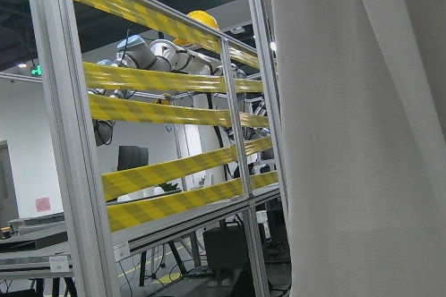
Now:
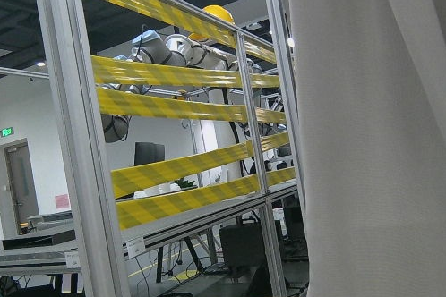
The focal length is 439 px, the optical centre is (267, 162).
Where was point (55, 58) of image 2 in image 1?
[48, 65]
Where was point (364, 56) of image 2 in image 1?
[344, 68]
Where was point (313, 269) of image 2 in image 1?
[295, 272]
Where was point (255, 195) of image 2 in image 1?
[239, 199]
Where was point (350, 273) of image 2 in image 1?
[331, 275]
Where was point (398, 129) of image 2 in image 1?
[376, 137]
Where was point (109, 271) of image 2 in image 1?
[98, 274]
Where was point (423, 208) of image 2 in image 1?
[400, 213]
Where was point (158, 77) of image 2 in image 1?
[144, 82]
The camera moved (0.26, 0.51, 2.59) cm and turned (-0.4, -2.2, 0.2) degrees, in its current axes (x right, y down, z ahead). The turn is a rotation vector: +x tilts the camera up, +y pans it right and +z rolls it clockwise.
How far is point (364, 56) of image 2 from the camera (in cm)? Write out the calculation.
In image 1: (344, 68)
Lens distortion: small
With the camera's turn undone = (344, 68) rotated by (0.4, 2.2, -0.2) degrees = (361, 64)
Disparity in y = 64 − 56 = 8 px, too small to triangulate
Estimated depth ≈ 61.1 cm
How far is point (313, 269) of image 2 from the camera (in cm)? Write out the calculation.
In image 1: (295, 272)
Lens distortion: small
With the camera's turn undone = (295, 272) rotated by (0.4, 2.2, -0.2) degrees = (312, 269)
Disparity in x = 312 − 313 = -1 px, too small to triangulate
Estimated depth ≈ 64.1 cm
